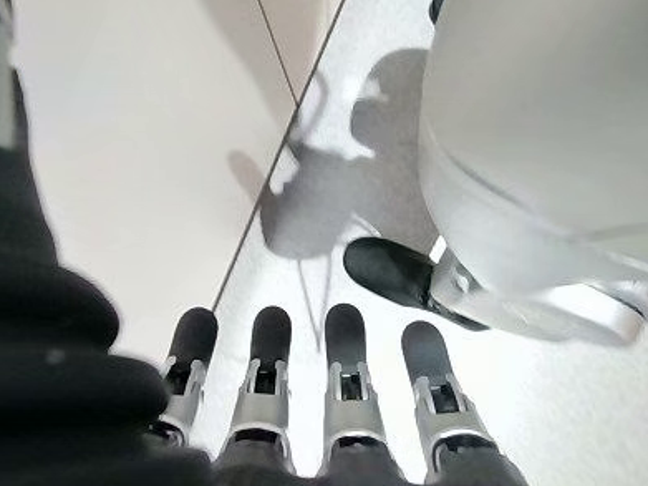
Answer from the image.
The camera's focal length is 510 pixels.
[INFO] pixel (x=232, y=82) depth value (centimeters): 39.5
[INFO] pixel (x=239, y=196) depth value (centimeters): 51.6
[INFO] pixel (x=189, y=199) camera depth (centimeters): 40.3
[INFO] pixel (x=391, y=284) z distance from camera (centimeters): 59.7
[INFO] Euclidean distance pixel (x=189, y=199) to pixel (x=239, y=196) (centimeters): 11.6
